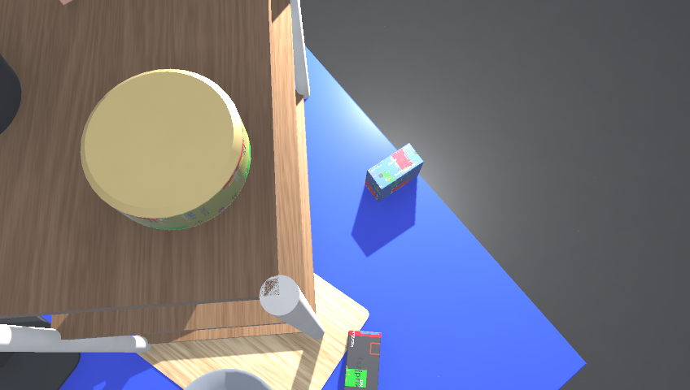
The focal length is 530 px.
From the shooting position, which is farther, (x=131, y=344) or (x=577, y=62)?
(x=577, y=62)

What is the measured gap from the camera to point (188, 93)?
28.1 cm

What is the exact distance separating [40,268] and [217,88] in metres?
0.139

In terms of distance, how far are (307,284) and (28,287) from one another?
0.500m

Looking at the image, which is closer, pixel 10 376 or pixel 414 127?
pixel 10 376

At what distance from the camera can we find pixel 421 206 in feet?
2.685

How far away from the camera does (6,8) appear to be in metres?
0.336

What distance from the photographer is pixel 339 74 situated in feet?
5.673

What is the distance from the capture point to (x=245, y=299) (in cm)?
29.4

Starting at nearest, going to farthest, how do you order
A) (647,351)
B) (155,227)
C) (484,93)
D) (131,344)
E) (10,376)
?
(155,227) → (131,344) → (10,376) → (647,351) → (484,93)

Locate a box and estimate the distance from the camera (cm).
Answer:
(393, 172), 76.4 cm

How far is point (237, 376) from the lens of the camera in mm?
725

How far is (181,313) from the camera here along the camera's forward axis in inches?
20.34

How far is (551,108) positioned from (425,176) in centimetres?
48.0

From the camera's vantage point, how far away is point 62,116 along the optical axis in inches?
12.39

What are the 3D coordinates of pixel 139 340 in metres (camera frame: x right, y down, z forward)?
(-0.277, 0.197, 0.709)

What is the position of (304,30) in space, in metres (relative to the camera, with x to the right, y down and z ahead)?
(-0.136, -0.557, 1.776)

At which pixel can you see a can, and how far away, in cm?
(166, 149), 27.2 cm

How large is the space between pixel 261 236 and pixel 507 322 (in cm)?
57.6
